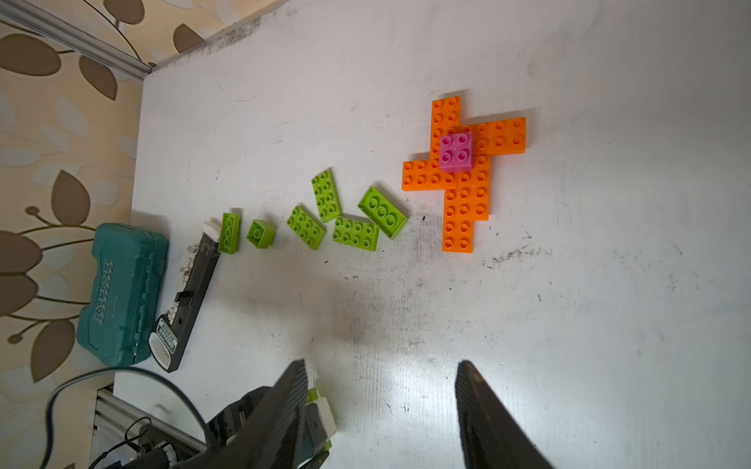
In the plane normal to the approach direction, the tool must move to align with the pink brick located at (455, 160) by 7.1cm to the right and 2.8cm up.
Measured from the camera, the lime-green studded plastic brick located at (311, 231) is 36.9cm away.
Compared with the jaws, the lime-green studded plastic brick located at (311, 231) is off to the left.
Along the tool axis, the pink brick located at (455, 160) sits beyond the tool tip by 20.2cm.
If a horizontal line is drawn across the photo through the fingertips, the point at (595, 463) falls below it.
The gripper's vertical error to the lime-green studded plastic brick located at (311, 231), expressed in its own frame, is 8.0cm down.
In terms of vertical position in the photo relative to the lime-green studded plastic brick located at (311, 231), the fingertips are further down.
